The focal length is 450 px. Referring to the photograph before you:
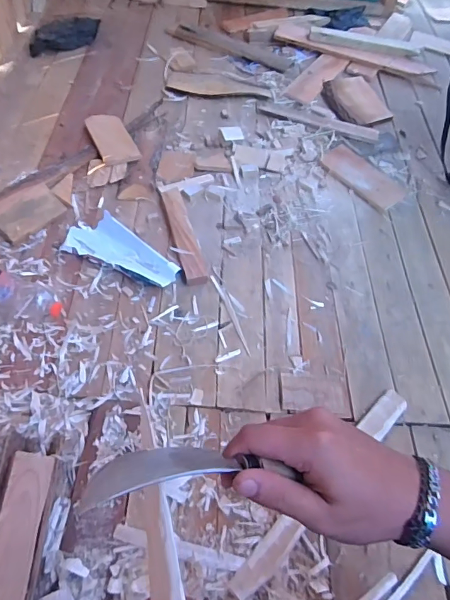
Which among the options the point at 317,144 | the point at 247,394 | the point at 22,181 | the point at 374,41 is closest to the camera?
the point at 247,394

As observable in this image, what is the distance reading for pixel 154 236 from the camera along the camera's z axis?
103.4 cm

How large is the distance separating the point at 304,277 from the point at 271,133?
0.516m

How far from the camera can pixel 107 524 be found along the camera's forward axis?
2.281 feet

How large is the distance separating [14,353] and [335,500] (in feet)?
2.368

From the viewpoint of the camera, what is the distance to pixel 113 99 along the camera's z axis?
132.4 centimetres

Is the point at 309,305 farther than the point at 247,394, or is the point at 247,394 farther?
the point at 309,305

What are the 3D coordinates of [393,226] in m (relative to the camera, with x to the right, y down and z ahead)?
(0.423, -0.185, 1.138)

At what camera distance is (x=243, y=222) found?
1.088 metres

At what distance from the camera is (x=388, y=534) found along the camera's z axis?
0.282 meters

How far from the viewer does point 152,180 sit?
1130 mm

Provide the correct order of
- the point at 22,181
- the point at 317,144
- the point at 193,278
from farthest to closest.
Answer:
the point at 317,144, the point at 22,181, the point at 193,278

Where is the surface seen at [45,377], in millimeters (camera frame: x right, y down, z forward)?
(-325, 139, 810)

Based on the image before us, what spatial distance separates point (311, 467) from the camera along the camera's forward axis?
272 mm

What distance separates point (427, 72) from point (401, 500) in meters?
1.679

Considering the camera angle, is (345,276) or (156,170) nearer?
(345,276)

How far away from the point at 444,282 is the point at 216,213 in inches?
21.78

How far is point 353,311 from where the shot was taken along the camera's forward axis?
0.983 m

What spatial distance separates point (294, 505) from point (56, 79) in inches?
58.04

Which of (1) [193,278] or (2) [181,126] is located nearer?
(1) [193,278]

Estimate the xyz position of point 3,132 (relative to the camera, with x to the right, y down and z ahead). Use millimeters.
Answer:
(-598, -453, 1174)

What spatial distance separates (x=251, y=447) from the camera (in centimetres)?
28.5

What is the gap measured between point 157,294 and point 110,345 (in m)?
0.150
